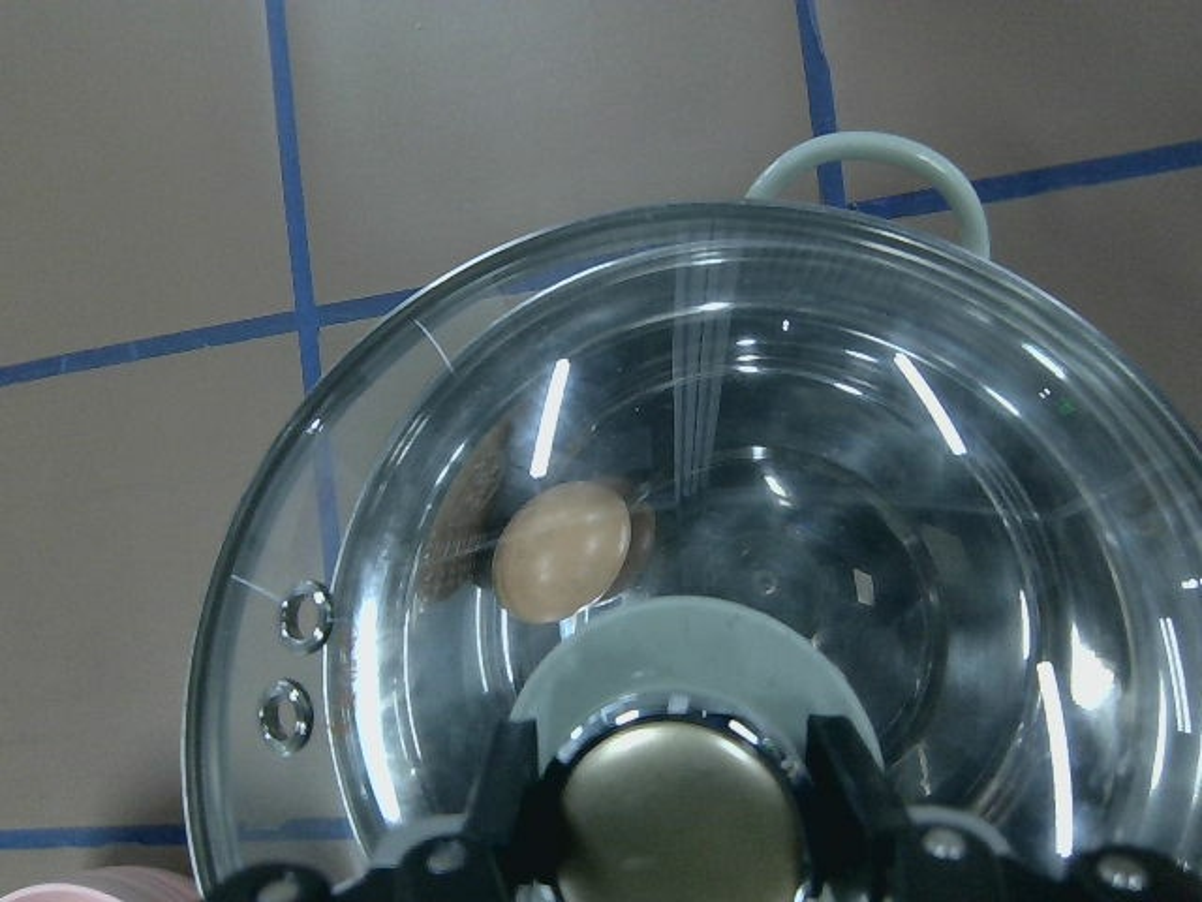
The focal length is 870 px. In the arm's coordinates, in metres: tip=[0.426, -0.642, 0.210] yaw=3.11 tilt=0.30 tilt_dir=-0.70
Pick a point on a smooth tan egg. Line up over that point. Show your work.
Smooth tan egg: pixel (566, 545)
Going straight down, the gripper lands at: (671, 772)
Gap right in the image ≈ -0.057 m
Gap up in the image ≈ 0.038 m
Image right, in the arm's axes = (cos(yaw), sin(yaw)) = (cos(3.11), sin(3.11)) = (-1.000, 0.032)
Image up, in the arm's axes = (-sin(yaw), cos(yaw)) = (-0.032, -1.000)
Move = gap right * image right + gap up * image up = -0.057 * (-1.000, 0.032) + 0.038 * (-0.032, -1.000) = (0.056, -0.040) m
New position = tip + move = (0.426, -0.642) + (0.056, -0.040) = (0.482, -0.682) m
Distance to move = sqrt(0.056^2 + (-0.040)^2) = 0.069 m
Lined up already (within 0.02 m)? 0.069 >= 0.02, so no
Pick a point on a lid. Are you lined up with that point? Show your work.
Lid: pixel (812, 418)
Going straight down, the gripper lands at: (671, 772)
Gap right in the image ≈ 0.028 m
Gap up in the image ≈ 0.077 m
Image right, in the arm's axes = (cos(yaw), sin(yaw)) = (cos(3.11), sin(3.11)) = (-1.000, 0.032)
Image up, in the arm's axes = (-sin(yaw), cos(yaw)) = (-0.032, -1.000)
Move = gap right * image right + gap up * image up = 0.028 * (-1.000, 0.032) + 0.077 * (-0.032, -1.000) = (-0.030, -0.076) m
New position = tip + move = (0.426, -0.642) + (-0.030, -0.076) = (0.396, -0.718) m
Distance to move = sqrt((-0.030)^2 + (-0.076)^2) = 0.082 m
Lined up (within 0.02 m)? 0.082 >= 0.02, so no
